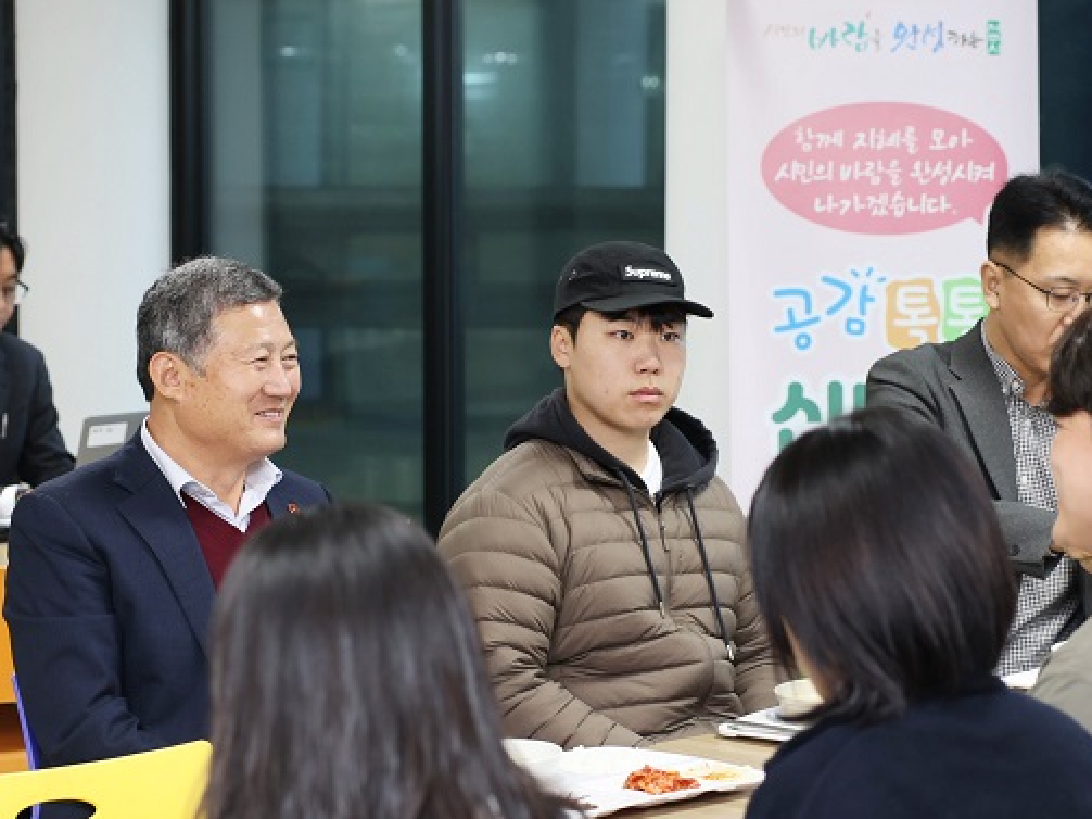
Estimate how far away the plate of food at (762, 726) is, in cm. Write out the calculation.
Edges: (722, 722), (804, 729)
Actual size ≈ 11.3 cm
Apparent size = sqrt((804 - 722)^2 + (729 - 722)^2) = 82 px
Focal length ≈ 2410 px
Distance = focal length * actual size / apparent size = 2410 * 11.3 / 82 = 332.1 cm
